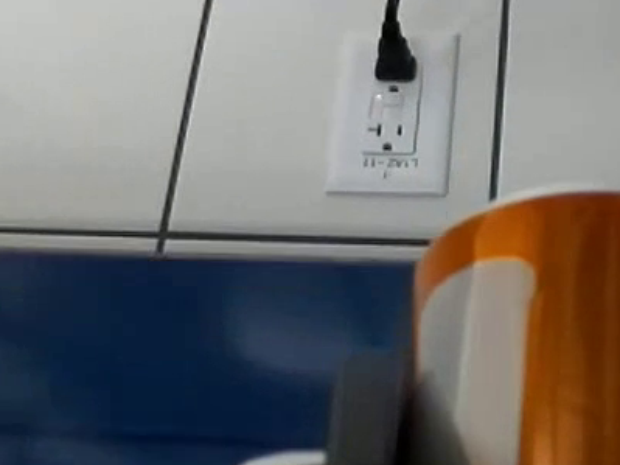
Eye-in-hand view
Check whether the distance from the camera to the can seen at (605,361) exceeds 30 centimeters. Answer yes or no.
no
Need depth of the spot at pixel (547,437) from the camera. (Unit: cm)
Estimated at 13.8 centimeters.
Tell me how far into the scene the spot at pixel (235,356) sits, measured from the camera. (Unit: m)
Roughly 0.290 meters.
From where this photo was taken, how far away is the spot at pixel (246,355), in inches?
11.4 inches or so.
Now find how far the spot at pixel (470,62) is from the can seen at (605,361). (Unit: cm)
Close to 60.6 centimeters.
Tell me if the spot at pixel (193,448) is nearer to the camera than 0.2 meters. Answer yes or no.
no
